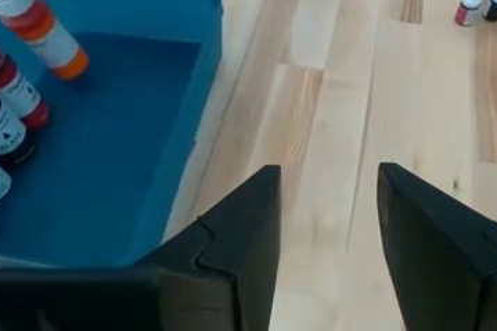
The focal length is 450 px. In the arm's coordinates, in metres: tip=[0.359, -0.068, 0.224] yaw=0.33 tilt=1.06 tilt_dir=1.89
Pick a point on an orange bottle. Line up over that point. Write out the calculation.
Orange bottle: at (40, 28)
Where the gripper would land: below the image
Offset right in the image: about -0.212 m
Offset up in the image: about 0.228 m
Image right, in the arm's axes = (cos(yaw), sin(yaw)) = (cos(0.33), sin(0.33)) = (0.946, 0.324)
Image up, in the arm's axes = (-sin(yaw), cos(yaw)) = (-0.324, 0.946)
Move = offset right * image right + offset up * image up = -0.212 * (0.946, 0.324) + 0.228 * (-0.324, 0.946) = (-0.274, 0.147) m
Target = tip + move = (0.359, -0.068) + (-0.274, 0.147) = (0.085, 0.079) m
Length of the move = sqrt((-0.274)^2 + 0.147^2) = 0.311 m
Lined up to begin with (within 0.02 m)? 0.311 >= 0.02, so no
